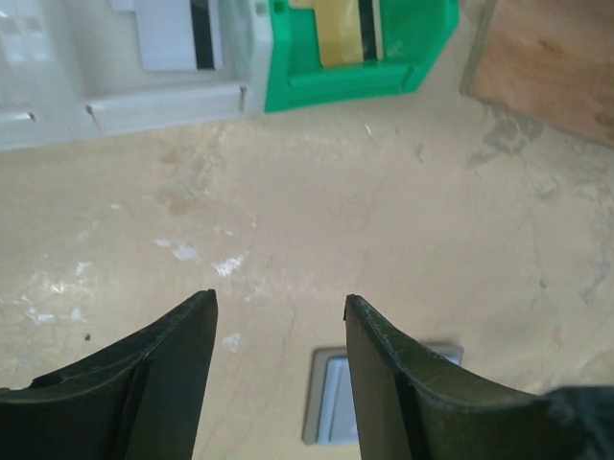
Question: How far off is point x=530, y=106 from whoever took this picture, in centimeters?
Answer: 37.6 cm

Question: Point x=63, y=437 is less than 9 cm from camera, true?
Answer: Yes

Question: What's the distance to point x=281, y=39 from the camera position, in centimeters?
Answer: 22.9 cm

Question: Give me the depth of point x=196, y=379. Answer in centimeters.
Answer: 11.5 cm

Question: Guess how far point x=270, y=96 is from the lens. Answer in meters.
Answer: 0.269 m

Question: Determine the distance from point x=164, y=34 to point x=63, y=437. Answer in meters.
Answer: 0.281 m

